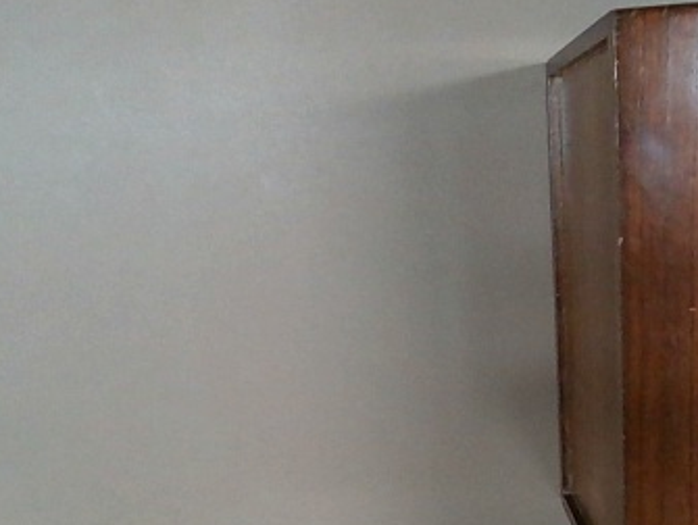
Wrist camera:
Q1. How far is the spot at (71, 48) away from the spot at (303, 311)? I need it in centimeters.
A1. 26 cm.

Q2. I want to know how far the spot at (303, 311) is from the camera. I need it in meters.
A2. 0.64 m.

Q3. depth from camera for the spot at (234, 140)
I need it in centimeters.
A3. 63 cm.

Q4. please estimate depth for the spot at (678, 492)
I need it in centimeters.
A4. 42 cm.

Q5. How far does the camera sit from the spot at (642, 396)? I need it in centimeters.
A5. 41 cm.

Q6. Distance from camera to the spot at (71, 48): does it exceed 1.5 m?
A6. No.

